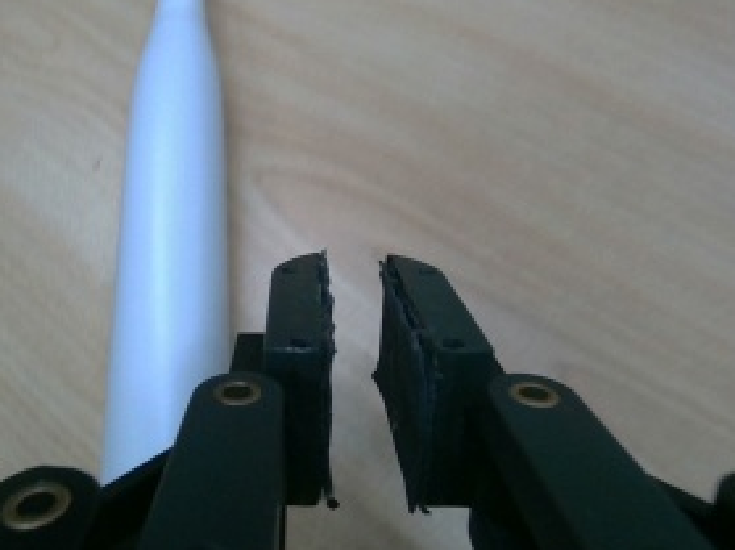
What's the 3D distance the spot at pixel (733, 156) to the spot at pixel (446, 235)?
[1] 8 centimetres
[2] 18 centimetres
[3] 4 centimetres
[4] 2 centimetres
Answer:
1
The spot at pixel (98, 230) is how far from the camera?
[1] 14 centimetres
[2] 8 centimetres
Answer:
1
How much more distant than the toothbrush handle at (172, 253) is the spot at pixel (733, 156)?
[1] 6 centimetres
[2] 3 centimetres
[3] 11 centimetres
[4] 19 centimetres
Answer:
2
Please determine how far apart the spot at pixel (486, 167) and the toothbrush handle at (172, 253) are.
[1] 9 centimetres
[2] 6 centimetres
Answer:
1
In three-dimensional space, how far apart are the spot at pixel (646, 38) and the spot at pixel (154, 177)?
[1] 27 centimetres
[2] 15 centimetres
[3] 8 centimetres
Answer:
2
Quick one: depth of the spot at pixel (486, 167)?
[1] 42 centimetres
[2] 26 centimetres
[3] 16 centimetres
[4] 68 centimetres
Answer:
3
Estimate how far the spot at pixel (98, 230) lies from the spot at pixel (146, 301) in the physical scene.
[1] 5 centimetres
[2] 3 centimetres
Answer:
2
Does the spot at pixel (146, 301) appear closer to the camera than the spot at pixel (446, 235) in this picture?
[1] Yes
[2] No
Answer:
1
